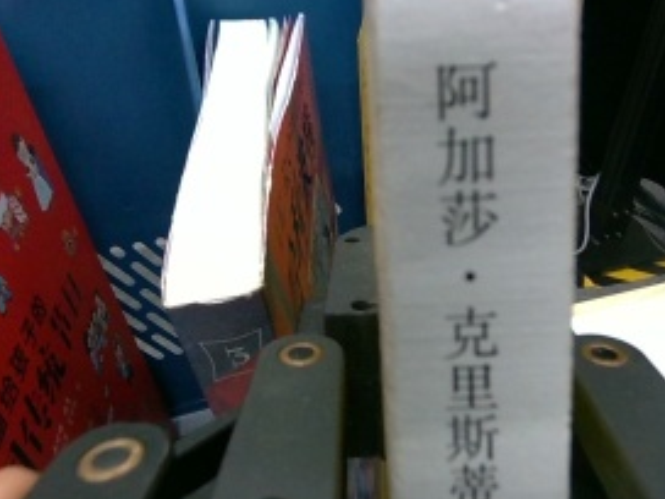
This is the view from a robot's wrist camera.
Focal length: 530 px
the spot at pixel <634, 52> z distance from camera (millimeters): 1211
the spot at pixel <297, 103> z distance from camera (millimeters): 177
the spot at pixel <157, 91> z distance from camera (millimeters): 233
the spot at pixel <94, 365> z distance from camera (millimeters): 224
the spot at pixel <253, 204> z distance from camera (millimeters): 105
the spot at pixel <309, 228> z distance from camera (millimeters): 180
the spot at pixel <265, 385> depth estimate (millimeters): 67
